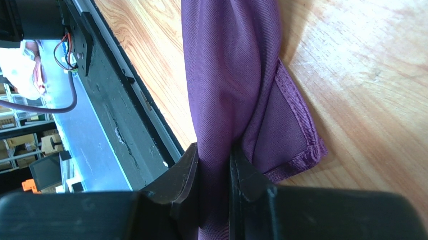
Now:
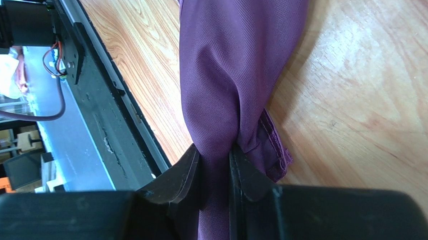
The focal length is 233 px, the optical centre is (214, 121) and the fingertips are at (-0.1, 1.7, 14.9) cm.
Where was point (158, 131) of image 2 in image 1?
[169, 114]
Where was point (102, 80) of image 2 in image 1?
[110, 68]
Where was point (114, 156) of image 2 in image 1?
[126, 146]
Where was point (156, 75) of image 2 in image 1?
[163, 51]
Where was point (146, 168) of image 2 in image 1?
[157, 156]
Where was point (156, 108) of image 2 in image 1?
[166, 88]
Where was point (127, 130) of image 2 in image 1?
[137, 118]
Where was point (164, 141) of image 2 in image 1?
[174, 123]
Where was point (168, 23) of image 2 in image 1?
out of view
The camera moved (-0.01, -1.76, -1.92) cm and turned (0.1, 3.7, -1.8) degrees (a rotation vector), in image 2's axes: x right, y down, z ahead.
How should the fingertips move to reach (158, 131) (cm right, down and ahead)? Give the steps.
Same point in image 1: (169, 114)
Lens distortion: small
Without the rotation = (169, 114) rotated by (-0.1, -3.7, 1.8) degrees = (153, 113)
Shift in y = 113 − 131 = -18 px
Pixels from centre = 113 − 121 = -8 px
Depth = (focal length × move down − pixels from centre × move ahead) / shift = (233 × (-1.76) − (-8) × (-1.92)) / (-18) = (-410.08 − 15.36) / (-18) = -425.44 / (-18) = 23.6 cm
Right of the camera = (x − centre x) × depth / focal length = (158 − 214) × 23.6 / 233 = -5.7 cm
Down from the camera = (y − centre y) × depth / focal length = (131 − 121) × 23.6 / 233 = 1.0 cm
From the fingertips = (right, down, depth) − fingertips = (-5.7, 1.0, 23.6) − (-0.1, 1.7, 14.9) = (-5.6, -0.7, 8.7) cm
Between the fingers? no
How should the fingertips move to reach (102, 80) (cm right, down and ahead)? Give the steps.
Same point in image 1: (110, 68)
Lens distortion: small
Without the rotation = (110, 68) rotated by (-0.1, -3.7, 1.8) degrees = (93, 63)
Shift in y = 63 − 80 = -17 px
Pixels from centre = 63 − 121 = -58 px
Depth = (focal length × move down − pixels from centre × move ahead) / shift = (233 × (-1.76) − (-58) × (-1.92)) / (-17) = (-410.08 − 111.36) / (-17) = -521.44 / (-17) = 30.7 cm
Right of the camera ≈ -14.9 cm
Down from the camera ≈ -5.5 cm
From the fingertips = (right, down, depth) − fingertips = (-14.9, -5.5, 30.7) − (-0.1, 1.7, 14.9) = (-14.8, -7.2, 15.8) cm
Between the fingers? no
